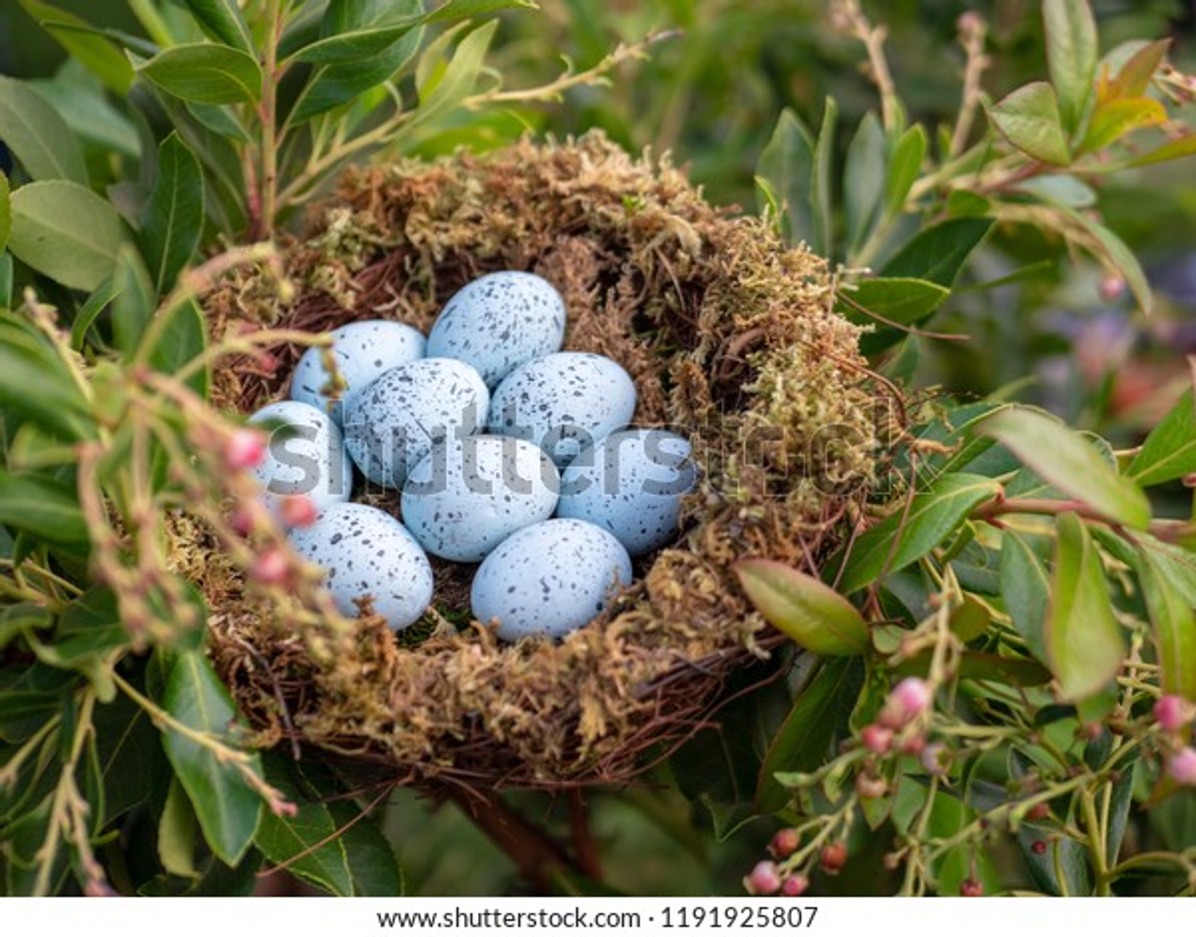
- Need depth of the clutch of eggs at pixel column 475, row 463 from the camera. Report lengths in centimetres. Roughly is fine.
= 38
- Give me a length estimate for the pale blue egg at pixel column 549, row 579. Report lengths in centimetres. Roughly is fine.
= 3
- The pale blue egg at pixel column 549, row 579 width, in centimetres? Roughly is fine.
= 2
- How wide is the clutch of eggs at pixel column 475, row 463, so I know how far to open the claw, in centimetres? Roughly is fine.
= 9
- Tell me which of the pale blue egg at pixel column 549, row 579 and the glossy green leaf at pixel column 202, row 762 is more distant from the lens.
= pale blue egg
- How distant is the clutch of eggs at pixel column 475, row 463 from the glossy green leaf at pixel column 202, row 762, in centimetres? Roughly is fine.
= 10
